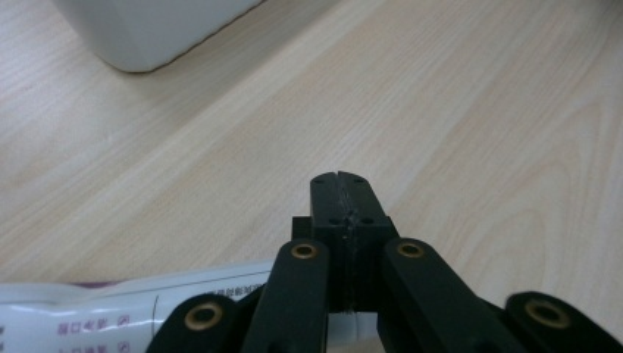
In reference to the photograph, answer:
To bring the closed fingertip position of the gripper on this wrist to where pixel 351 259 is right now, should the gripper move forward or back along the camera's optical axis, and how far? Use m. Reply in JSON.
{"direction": "back", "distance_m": 0.035}

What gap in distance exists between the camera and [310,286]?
0.06 m

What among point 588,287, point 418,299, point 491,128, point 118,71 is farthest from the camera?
point 118,71

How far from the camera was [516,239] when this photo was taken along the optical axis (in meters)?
0.13

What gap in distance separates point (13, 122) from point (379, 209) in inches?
7.34

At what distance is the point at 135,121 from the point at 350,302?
139 mm

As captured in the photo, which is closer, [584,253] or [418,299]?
[418,299]

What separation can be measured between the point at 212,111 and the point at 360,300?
0.398 feet

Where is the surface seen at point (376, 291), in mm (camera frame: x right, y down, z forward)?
(16, 28, 78)

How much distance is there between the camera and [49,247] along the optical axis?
5.06 inches

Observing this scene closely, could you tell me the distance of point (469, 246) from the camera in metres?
0.13

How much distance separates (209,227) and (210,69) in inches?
3.59

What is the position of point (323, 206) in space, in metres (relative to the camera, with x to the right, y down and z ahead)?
(0.003, 0.008, 0.087)

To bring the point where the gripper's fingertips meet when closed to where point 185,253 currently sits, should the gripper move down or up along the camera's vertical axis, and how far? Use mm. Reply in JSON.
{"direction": "down", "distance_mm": 23}

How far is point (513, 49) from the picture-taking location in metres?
0.18

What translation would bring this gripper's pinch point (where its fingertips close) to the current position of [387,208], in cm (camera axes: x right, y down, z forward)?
(2.3, 0.6, 2.2)

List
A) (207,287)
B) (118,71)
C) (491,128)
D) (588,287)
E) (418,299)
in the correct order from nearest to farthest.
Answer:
1. (418,299)
2. (207,287)
3. (588,287)
4. (491,128)
5. (118,71)

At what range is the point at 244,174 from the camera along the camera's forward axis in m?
0.14

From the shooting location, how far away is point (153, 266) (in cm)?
12.5

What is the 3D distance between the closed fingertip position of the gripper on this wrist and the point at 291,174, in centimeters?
3.7

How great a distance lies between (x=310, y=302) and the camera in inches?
2.22

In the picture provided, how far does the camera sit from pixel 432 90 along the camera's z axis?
0.17m

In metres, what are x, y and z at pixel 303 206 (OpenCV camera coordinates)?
(-0.004, 0.013, 0.137)

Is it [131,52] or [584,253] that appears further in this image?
[131,52]

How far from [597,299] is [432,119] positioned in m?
0.10

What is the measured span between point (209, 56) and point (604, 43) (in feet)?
0.74
